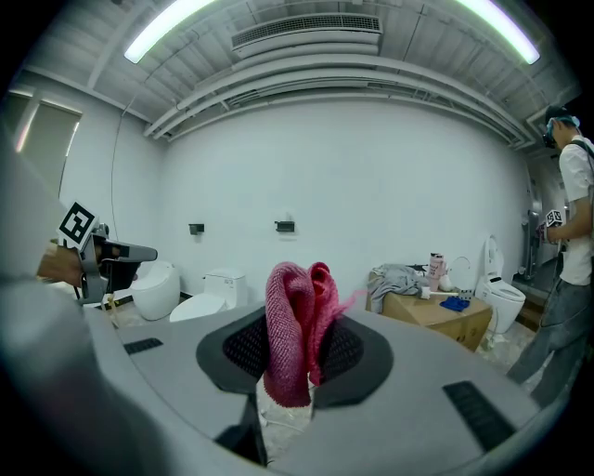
I'm checking: the cloth located at (x=295, y=327) further than 50 millimeters from the camera? True or false?
True
Estimate the camera's range to the point at (x=402, y=163). Roughly is fine. Tell me briefly.
It's roughly 1057 millimeters from the lens.
Can you tell how far the point at (x=393, y=305) is from the camera? Roughly is fine. Tell me briefly.
I'd estimate 668 millimeters.
Which of the two, the point at (x=334, y=178) or the point at (x=233, y=234), is further from the camera? Tell me briefly.
The point at (x=233, y=234) is the farther one.
I want to know how far the point at (x=382, y=204) is from the camera. Roughly is fine. Tell me briefly.
Roughly 1118 millimeters.
Camera distance of the point at (x=262, y=149)? Roughly is fine. Tell me briefly.
Depth: 1276 millimeters.
How far does the camera sit from the point at (x=233, y=186)? Roughly is fine. Tell me briefly.
That's 1350 millimeters.
